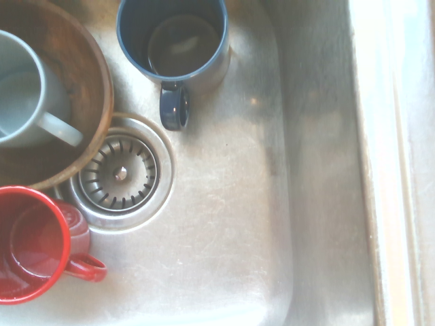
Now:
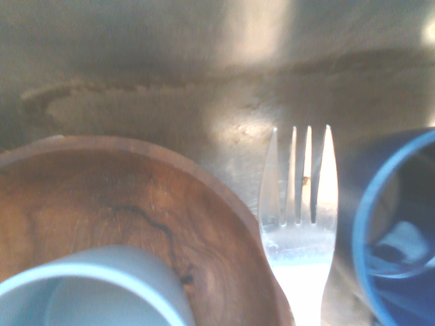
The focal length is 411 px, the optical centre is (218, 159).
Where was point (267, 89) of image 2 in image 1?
out of view
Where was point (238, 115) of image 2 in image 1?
out of view
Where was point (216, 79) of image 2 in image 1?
out of view
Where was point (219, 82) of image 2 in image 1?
out of view
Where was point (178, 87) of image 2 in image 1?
out of view
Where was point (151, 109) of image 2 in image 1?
out of view
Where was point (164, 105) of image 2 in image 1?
out of view
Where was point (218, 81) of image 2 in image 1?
out of view
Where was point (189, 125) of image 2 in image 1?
out of view
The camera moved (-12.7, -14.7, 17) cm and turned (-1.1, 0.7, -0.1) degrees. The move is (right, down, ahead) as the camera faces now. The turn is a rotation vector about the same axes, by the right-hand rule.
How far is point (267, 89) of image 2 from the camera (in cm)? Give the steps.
In image 1: out of view, so can't triangulate
Estimated depth ≈ 22.3 cm
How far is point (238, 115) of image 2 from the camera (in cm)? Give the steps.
In image 1: out of view, so can't triangulate
Estimated depth ≈ 22.4 cm
